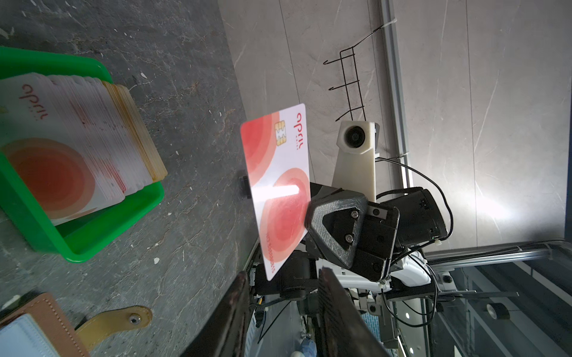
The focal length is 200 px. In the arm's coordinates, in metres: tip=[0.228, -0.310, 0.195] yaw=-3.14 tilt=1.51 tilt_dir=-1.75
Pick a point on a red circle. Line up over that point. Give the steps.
Red circle: at (283, 228)
Spot straight below the gripper: (6, 331)
Gap right in the picture ≈ 0.000 m
Gap up in the picture ≈ 0.030 m
Picture right, in the arm's axes = (cos(yaw), sin(yaw)) = (cos(-3.14), sin(-3.14)) = (-1.000, -0.002)
Picture up, in the arm's axes = (-sin(yaw), cos(yaw)) = (0.002, -1.000)
Move = gap right · picture right + gap up · picture up = 0.000 · (-1.000, -0.002) + 0.030 · (0.002, -1.000) = (0.000, -0.030) m
Target = tip + move = (0.228, -0.310) + (0.000, -0.030) = (0.228, -0.340) m
Distance to move = √(0.000² + (-0.030)²) = 0.030 m
Lined up already (within 0.02 m)? 0.030 ≥ 0.02, so no
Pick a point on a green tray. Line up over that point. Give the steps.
Green tray: at (78, 238)
Spot straight below the gripper: (6, 331)
Gap right in the picture ≈ -0.015 m (as if seen from straight overhead; perspective puts the point's pixel right of the landing spot)
Gap up in the picture ≈ 0.048 m
Picture right, in the arm's axes = (cos(yaw), sin(yaw)) = (cos(-3.14), sin(-3.14)) = (-1.000, -0.002)
Picture up, in the arm's axes = (-sin(yaw), cos(yaw)) = (0.002, -1.000)
Move = gap right · picture right + gap up · picture up = -0.015 · (-1.000, -0.002) + 0.048 · (0.002, -1.000) = (0.015, -0.048) m
Target = tip + move = (0.228, -0.310) + (0.015, -0.048) = (0.243, -0.358) m
Distance to move = √(0.015² + (-0.048)²) = 0.050 m
Lined up already (within 0.02 m)? 0.050 ≥ 0.02, so no
